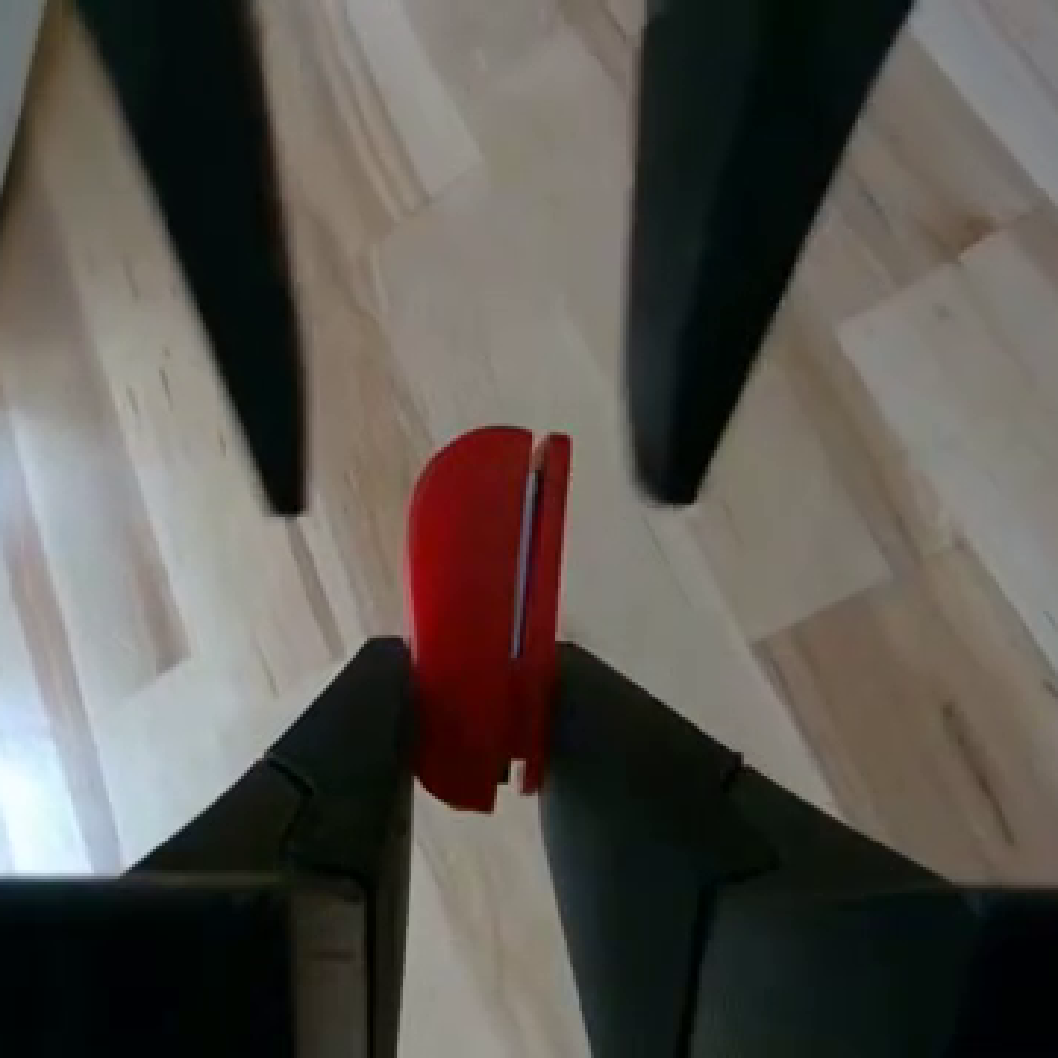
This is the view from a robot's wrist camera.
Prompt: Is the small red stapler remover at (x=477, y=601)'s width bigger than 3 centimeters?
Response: No.

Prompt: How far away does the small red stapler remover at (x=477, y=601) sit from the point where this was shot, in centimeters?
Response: 9.5 centimeters.

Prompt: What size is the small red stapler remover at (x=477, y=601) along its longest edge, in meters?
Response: 0.040 meters.

